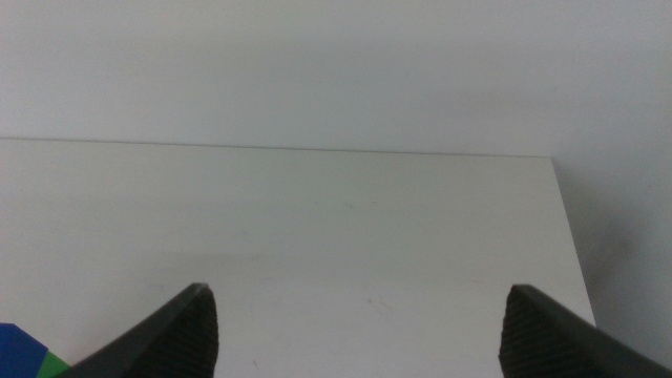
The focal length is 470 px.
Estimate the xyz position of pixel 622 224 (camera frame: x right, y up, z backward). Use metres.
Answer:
(0.424, -0.047, -0.690)

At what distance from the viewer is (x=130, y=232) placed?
57.3 cm

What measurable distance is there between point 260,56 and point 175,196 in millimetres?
208

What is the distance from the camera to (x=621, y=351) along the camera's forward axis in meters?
0.085

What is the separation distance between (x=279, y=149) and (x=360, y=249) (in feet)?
0.638

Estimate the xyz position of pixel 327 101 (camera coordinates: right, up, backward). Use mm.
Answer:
(-2, 112, -591)

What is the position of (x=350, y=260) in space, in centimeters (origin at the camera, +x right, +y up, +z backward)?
(2.4, -7.9, -53.8)

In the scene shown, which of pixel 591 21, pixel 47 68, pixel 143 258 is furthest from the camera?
pixel 47 68

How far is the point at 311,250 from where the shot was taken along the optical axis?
548 mm

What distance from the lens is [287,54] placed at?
54.6 cm

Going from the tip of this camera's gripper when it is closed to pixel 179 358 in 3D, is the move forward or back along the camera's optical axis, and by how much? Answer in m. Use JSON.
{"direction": "back", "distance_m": 0.025}

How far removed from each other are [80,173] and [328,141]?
0.334m

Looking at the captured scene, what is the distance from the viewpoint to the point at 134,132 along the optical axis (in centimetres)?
65.9

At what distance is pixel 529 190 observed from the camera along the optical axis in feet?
1.949

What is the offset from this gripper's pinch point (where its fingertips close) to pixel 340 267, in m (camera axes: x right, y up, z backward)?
(0.006, -0.053, -0.414)

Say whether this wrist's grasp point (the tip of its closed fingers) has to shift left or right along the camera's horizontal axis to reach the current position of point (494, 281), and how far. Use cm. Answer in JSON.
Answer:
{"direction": "right", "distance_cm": 17.1}

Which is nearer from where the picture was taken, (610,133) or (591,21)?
(591,21)

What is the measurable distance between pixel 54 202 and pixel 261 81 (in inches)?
12.11

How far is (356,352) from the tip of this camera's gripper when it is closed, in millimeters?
377

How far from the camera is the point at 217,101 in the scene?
60.4cm

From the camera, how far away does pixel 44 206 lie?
0.602 metres

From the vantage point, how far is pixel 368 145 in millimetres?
640

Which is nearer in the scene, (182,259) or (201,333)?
(201,333)

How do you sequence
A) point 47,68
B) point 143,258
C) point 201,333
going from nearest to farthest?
point 201,333
point 143,258
point 47,68

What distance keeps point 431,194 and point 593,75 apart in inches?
8.89

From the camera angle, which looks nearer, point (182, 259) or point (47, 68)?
point (182, 259)

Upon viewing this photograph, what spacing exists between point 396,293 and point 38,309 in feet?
1.265
